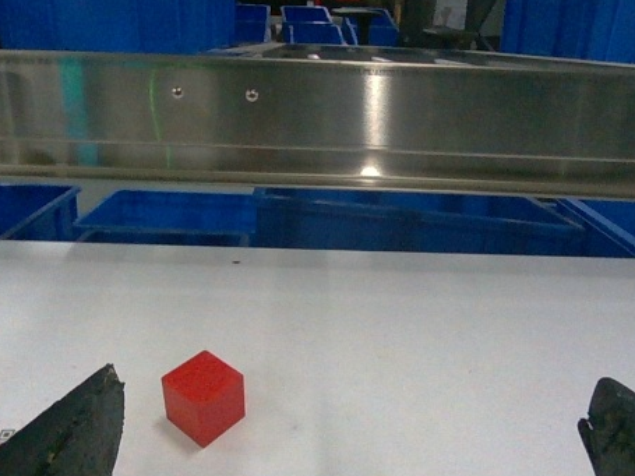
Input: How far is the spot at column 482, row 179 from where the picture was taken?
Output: It's roughly 0.459 meters from the lens.
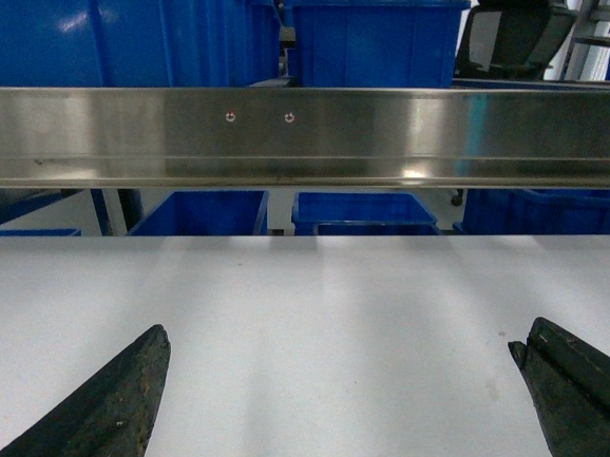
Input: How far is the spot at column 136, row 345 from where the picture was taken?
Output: It's roughly 0.089 meters from the lens.
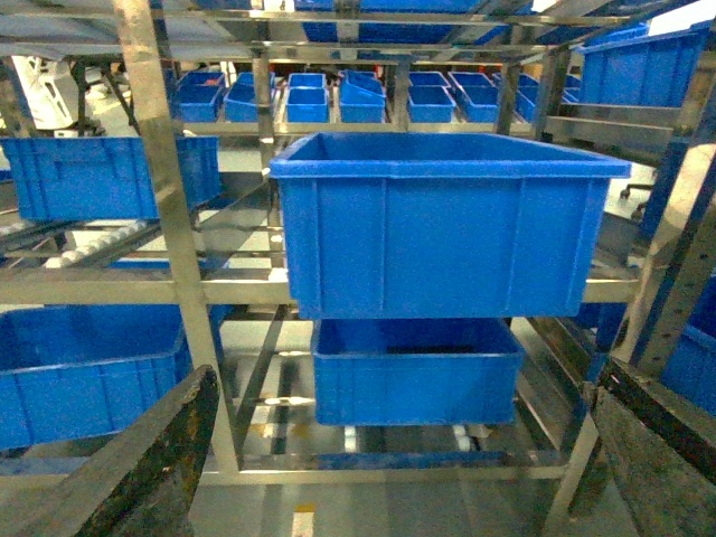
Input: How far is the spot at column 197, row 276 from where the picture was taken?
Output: It's roughly 0.617 meters from the lens.
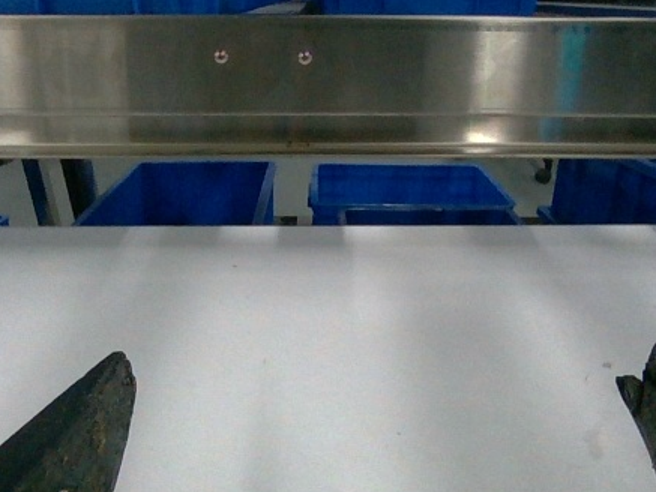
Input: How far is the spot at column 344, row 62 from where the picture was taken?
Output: It's roughly 0.419 meters from the lens.
